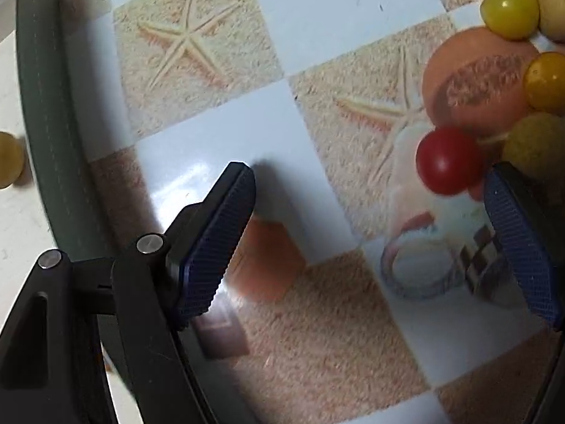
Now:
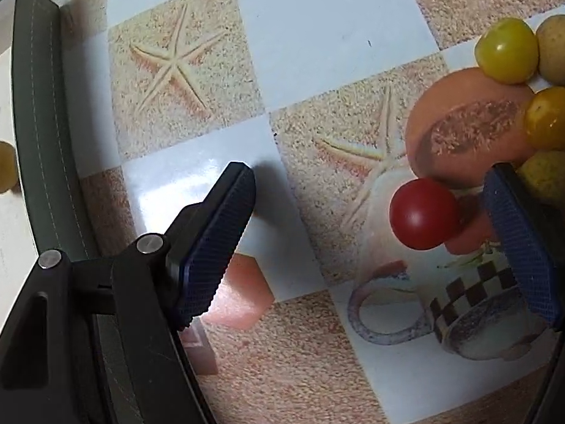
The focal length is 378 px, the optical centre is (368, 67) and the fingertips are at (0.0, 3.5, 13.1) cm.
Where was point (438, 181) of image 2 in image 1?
[458, 131]
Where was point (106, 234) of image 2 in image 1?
[120, 217]
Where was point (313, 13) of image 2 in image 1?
out of view
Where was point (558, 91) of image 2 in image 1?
[552, 55]
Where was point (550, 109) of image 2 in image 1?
[544, 73]
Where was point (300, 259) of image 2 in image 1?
[329, 220]
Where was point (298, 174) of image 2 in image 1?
[321, 135]
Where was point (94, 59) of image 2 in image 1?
[99, 41]
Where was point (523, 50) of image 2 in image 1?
[526, 5]
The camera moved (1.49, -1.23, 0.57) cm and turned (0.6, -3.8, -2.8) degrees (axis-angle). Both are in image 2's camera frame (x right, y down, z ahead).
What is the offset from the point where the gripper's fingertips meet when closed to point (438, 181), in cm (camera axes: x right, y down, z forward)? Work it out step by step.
Same point in image 1: (458, 131)
Lens distortion: small
Without the rotation = (458, 131) rotated by (-0.6, 3.8, 2.8) degrees = (482, 141)
Parallax in x = 482 - 438 = 44 px
Pixels from centre = 482 - 368 = 114 px
Depth = (focal length · move right - pixels from centre · move ahead) / parallax = (378 · 1.49 - 114 · 0.57) / 44 = (563.22 - 64.98) / 44 = 498.24 / 44 = 11.3 cm
Right of the camera ≈ 2.2 cm
Down from the camera ≈ 3.6 cm
Offset = (right, down, depth) - fingertips = (2.2, 3.6, 11.3) - (0.0, 3.5, 13.1) = (2.2, 0.1, -1.8) cm
Between the fingers? maybe
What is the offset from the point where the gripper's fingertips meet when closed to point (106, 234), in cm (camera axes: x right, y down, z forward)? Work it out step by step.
Same point in image 1: (120, 217)
Lens distortion: too large to triangulate
Estimated depth ≈ 11.3 cm
Right of the camera ≈ -10.4 cm
Down from the camera ≈ 6.7 cm
Offset = (right, down, depth) - fingertips = (-10.4, 6.7, 11.3) - (0.0, 3.5, 13.1) = (-10.4, 3.2, -1.8) cm
Between the fingers? no
